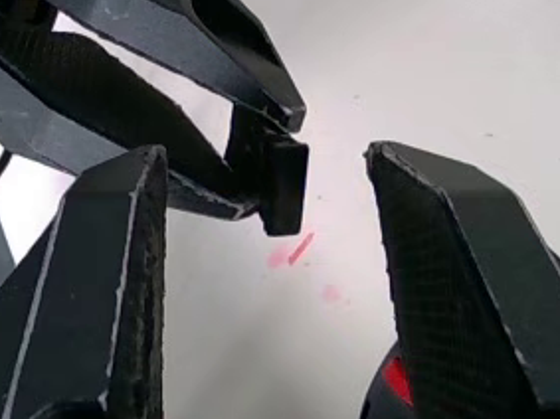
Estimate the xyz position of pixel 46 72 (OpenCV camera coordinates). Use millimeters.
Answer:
(-38, -22, 121)

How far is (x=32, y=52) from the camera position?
12.3cm

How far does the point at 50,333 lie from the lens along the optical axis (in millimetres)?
63

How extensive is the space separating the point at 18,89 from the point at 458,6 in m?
0.194

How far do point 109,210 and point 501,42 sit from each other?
21.1 centimetres

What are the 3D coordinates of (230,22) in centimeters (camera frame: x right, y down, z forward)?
(-0.7, -2.6, 10.4)

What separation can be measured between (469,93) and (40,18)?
166 millimetres

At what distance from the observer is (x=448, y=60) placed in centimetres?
26.9

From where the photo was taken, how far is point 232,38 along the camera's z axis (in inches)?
4.03

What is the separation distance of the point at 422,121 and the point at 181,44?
0.589 ft

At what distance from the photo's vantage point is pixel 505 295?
68 millimetres

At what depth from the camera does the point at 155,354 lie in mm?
75

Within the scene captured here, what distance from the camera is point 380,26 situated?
294 millimetres

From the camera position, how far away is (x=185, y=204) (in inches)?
4.29

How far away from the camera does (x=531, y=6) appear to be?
0.835ft

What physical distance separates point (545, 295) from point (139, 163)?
0.045 meters

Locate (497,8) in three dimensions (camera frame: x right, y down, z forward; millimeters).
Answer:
(73, -68, 263)
